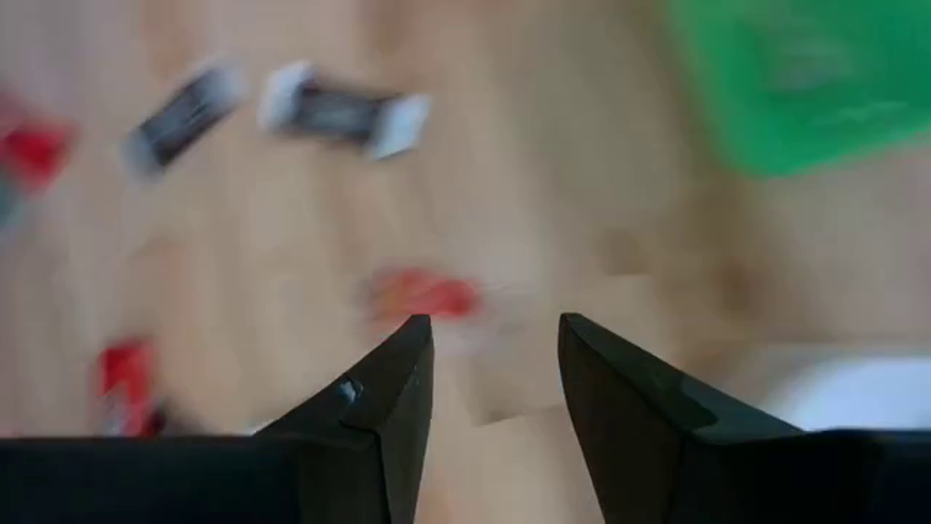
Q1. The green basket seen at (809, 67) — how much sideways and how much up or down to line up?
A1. 12.2 centimeters right, 6.1 centimeters up

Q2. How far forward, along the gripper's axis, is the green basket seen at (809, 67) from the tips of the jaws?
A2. 10.0 centimeters

